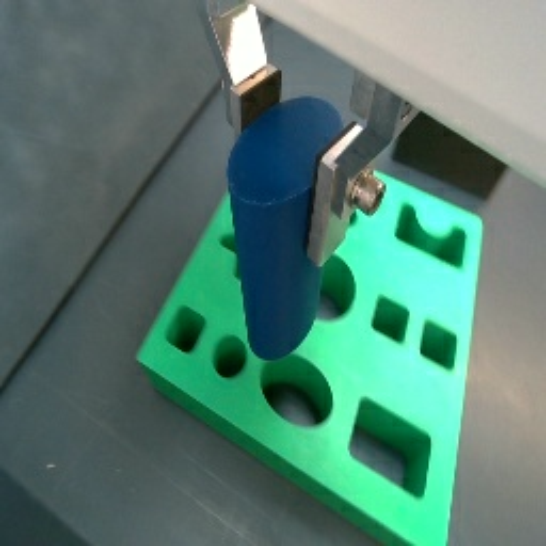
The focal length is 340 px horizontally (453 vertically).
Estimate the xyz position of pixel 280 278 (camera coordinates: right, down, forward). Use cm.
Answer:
(0.6, 0.1, 14.5)

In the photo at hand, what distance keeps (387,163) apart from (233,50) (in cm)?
33.3

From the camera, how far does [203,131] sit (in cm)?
43.7

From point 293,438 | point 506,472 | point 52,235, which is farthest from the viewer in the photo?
point 52,235

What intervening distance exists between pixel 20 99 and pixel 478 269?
0.463m

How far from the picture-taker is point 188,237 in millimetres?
364

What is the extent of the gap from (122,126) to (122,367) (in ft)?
0.668

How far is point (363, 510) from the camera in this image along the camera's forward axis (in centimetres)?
21.3

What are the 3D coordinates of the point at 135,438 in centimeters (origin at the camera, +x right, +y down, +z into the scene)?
(-10.9, 10.2, 27.6)

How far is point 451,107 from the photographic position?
0.065 meters

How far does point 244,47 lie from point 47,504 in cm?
28.4

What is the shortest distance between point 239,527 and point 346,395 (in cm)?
11.0

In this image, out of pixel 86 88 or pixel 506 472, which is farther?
pixel 86 88

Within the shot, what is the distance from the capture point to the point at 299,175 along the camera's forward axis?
123 mm

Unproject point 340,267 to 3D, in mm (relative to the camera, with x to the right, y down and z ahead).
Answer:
(66, -5, 300)

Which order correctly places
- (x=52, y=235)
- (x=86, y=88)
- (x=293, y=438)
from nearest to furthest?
(x=293, y=438)
(x=52, y=235)
(x=86, y=88)

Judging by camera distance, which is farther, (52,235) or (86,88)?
(86,88)

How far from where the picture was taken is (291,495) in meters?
0.260

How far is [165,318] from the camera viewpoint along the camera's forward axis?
267 mm

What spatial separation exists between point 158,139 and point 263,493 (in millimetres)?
322

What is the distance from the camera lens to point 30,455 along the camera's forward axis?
0.882ft

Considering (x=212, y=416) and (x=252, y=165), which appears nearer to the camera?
(x=252, y=165)

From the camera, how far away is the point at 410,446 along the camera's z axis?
0.254 m
